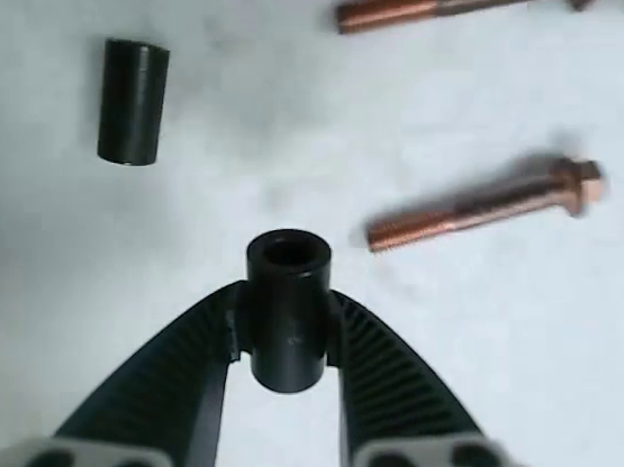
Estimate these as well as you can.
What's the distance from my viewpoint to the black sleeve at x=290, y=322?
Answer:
0.116 m from the camera.
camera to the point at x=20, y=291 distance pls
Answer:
Roughly 0.178 m from the viewpoint.
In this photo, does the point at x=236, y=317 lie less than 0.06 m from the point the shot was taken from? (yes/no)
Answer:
No.
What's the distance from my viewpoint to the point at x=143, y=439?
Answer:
Approximately 0.080 m.
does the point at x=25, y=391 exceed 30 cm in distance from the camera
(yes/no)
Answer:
No.
